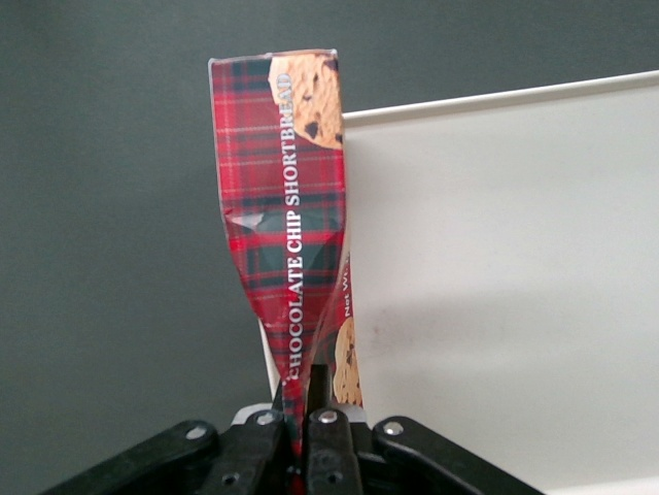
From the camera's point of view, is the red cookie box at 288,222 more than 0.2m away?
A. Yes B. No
B
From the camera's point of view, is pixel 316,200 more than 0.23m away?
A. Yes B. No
B
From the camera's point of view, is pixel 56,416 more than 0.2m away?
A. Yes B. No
A
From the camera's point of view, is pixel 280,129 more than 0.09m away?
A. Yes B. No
A
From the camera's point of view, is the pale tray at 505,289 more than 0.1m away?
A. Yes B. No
A
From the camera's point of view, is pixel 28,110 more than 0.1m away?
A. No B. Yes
B
